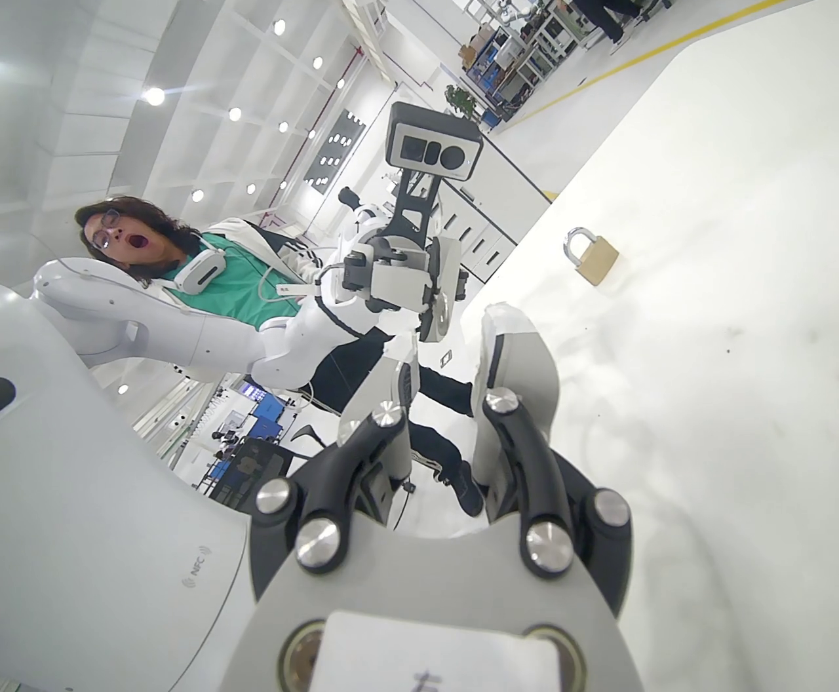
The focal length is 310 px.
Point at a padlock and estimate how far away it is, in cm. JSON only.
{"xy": [598, 258], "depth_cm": 34.2}
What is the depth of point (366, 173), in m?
6.007
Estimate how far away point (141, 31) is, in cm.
248.1
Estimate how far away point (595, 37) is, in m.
4.165
